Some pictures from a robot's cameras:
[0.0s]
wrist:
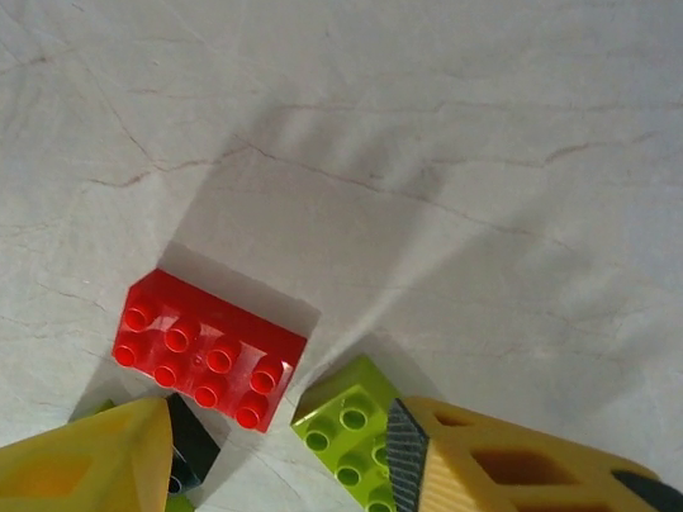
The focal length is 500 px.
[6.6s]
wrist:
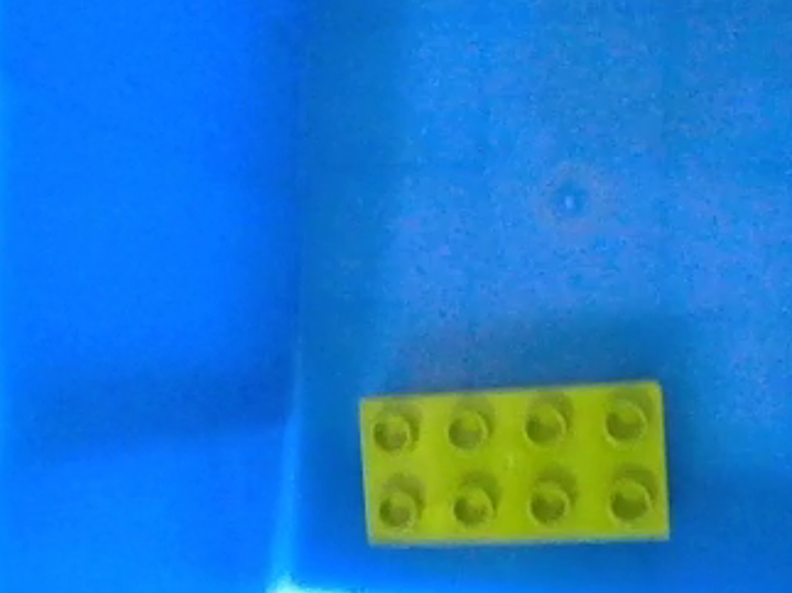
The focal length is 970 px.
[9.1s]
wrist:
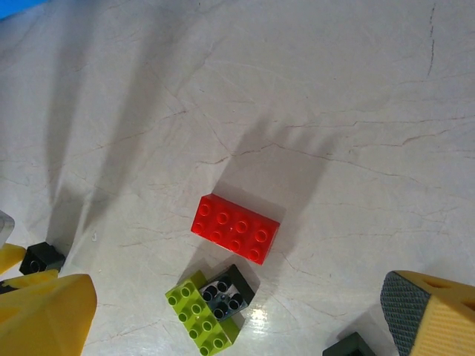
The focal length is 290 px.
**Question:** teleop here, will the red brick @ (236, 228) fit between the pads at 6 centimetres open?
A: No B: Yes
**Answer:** B

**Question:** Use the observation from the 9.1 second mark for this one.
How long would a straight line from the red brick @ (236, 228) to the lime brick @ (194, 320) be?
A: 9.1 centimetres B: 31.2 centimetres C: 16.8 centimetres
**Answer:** A

